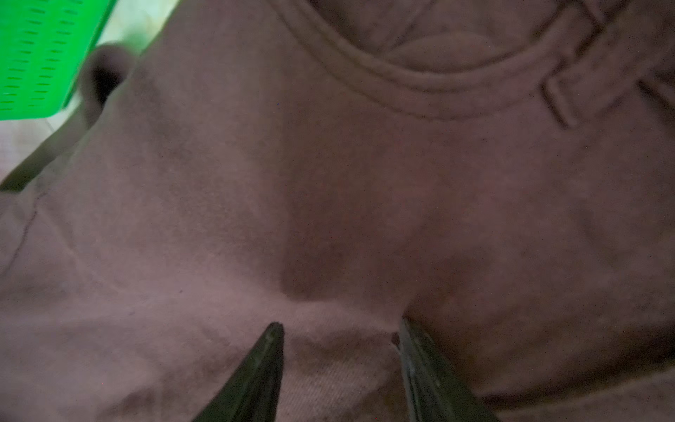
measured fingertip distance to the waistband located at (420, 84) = 100 mm.
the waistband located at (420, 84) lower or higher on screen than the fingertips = Higher.
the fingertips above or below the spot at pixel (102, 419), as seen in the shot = Above.
